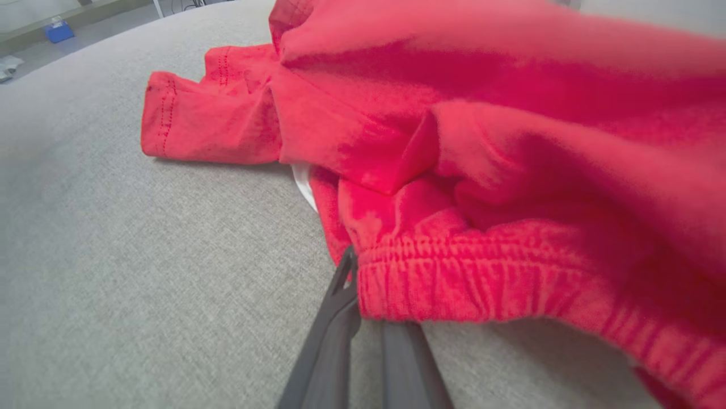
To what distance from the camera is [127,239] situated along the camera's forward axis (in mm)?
124
